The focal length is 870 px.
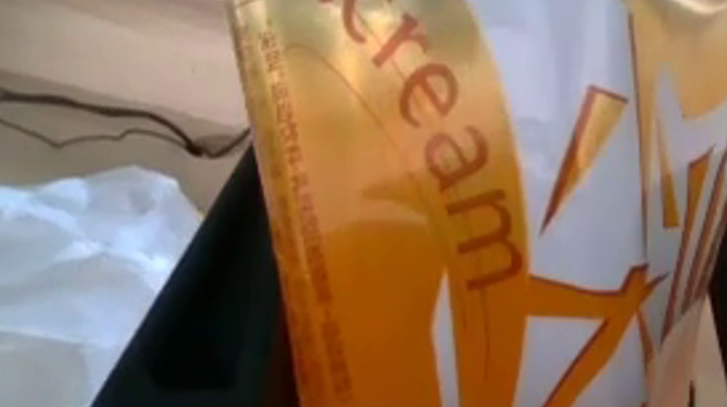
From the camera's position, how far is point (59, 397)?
1.420ft

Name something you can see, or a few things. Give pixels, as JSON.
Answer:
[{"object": "bottle", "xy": [512, 184]}]

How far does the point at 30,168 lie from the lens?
67.3cm

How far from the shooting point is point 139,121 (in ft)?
2.42

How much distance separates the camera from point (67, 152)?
0.69 m

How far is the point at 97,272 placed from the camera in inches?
17.40

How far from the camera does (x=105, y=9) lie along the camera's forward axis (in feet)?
2.44

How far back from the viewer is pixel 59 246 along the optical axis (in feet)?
1.49

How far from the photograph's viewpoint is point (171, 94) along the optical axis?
0.75 m
